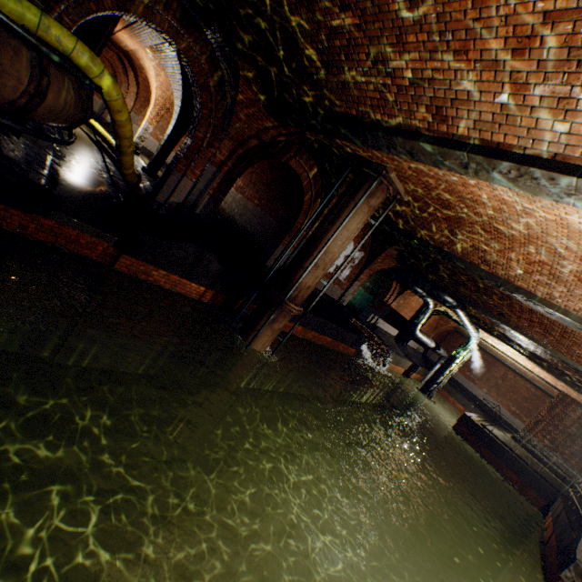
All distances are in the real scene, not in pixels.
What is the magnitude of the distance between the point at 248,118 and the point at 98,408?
29.7 ft

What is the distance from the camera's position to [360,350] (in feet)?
53.2

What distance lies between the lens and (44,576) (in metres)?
5.15

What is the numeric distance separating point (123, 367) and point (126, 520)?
12.6 feet

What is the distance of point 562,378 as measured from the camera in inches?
528

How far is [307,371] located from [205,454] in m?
6.49

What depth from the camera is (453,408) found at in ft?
85.9

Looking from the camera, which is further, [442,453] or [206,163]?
[442,453]

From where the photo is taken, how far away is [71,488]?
6344 millimetres

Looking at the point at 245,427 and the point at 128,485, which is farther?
the point at 245,427

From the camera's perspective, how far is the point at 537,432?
1683 cm

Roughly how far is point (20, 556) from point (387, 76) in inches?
393

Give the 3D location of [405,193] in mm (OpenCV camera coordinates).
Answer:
(3053, -2615, 7785)

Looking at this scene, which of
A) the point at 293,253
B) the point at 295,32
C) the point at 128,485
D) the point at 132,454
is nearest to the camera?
the point at 295,32

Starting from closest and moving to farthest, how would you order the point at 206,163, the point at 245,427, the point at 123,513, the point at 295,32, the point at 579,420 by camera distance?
the point at 295,32
the point at 123,513
the point at 206,163
the point at 245,427
the point at 579,420

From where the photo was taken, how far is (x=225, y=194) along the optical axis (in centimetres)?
990

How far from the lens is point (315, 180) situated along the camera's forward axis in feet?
37.0

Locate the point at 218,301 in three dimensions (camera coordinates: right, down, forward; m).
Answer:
(-2.31, 0.33, 9.28)

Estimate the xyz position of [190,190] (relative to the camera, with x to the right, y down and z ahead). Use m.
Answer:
(-3.17, -3.17, 9.19)

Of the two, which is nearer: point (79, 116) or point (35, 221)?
point (79, 116)

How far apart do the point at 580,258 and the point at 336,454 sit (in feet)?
43.4

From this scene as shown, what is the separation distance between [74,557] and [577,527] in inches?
619

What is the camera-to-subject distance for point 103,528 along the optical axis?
20.1 feet
